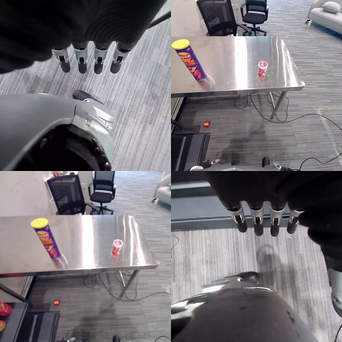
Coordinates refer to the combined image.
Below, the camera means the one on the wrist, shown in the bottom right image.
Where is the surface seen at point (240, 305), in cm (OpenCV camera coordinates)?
(-2.3, 7.2, 16.2)

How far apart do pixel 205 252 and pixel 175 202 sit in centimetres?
25.0

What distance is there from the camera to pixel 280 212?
0.432 ft

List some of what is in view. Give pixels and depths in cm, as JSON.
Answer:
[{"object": "carpeted floor", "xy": [206, 252], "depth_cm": 62.9}]

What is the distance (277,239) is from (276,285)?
265mm

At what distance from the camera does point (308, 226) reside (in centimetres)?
7.8

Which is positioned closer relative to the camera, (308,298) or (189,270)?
(308,298)

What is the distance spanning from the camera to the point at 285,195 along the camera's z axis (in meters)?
0.068

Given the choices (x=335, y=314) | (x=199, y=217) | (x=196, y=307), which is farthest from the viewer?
(x=335, y=314)

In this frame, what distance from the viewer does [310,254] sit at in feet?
1.991

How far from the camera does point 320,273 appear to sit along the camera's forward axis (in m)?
0.589

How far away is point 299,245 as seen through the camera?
2.023 feet

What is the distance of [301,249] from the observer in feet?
2.011

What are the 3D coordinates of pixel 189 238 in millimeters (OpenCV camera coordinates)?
(-358, -94, 640)

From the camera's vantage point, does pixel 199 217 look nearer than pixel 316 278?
Yes

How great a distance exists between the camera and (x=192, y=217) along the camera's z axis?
50.8 centimetres

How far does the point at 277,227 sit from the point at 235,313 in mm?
136

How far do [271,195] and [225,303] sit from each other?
0.156m
